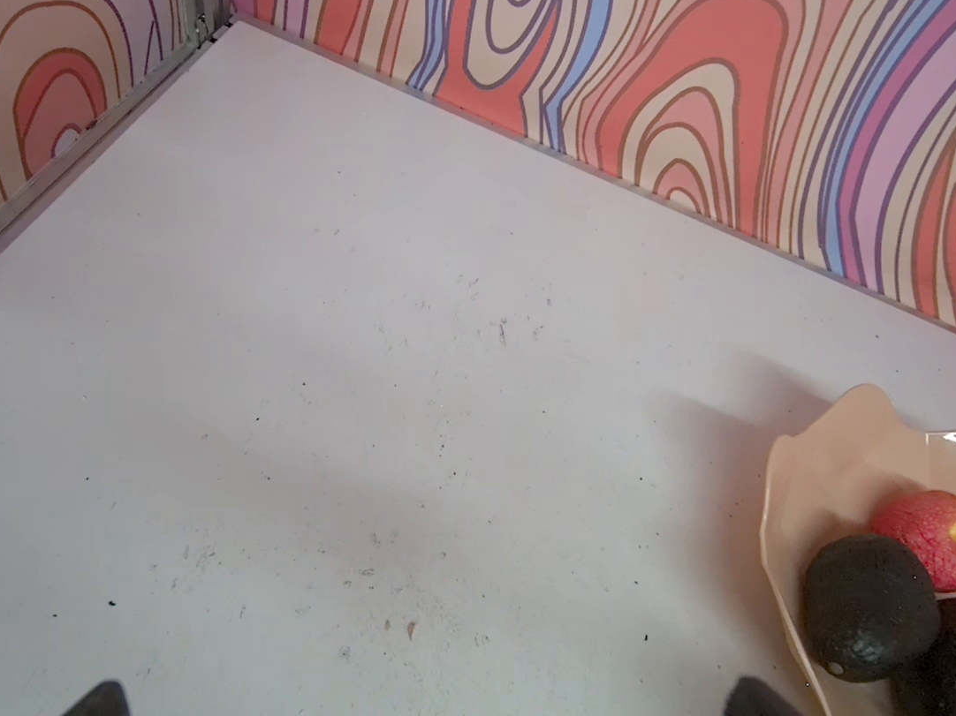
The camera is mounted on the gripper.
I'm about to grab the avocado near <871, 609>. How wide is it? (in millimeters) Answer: 72 mm.
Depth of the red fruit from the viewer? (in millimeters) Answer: 358 mm.
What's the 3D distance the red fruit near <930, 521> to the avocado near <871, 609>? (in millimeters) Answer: 85 mm.
